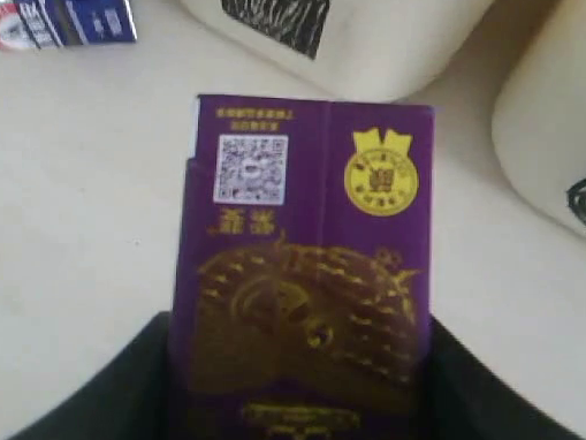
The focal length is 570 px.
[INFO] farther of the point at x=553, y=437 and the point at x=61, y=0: the point at x=61, y=0
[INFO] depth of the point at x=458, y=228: 271 mm
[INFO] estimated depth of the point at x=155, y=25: 290 mm
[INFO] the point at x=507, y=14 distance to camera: 301 mm
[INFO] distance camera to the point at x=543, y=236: 272 mm
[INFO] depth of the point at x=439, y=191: 275 mm
